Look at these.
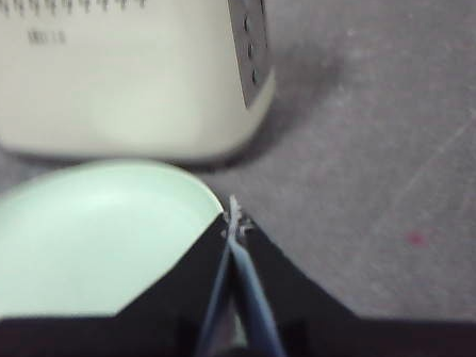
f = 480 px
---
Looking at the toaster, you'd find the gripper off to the right in this shot.
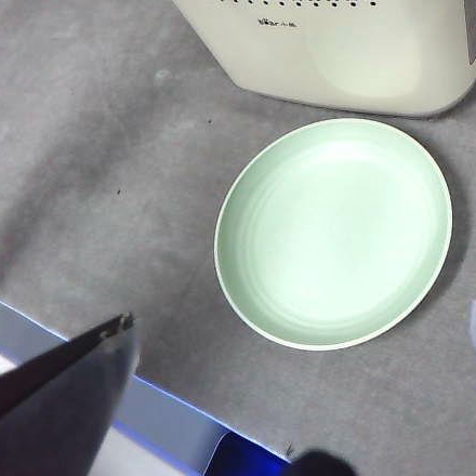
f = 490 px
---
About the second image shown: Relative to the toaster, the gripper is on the left.
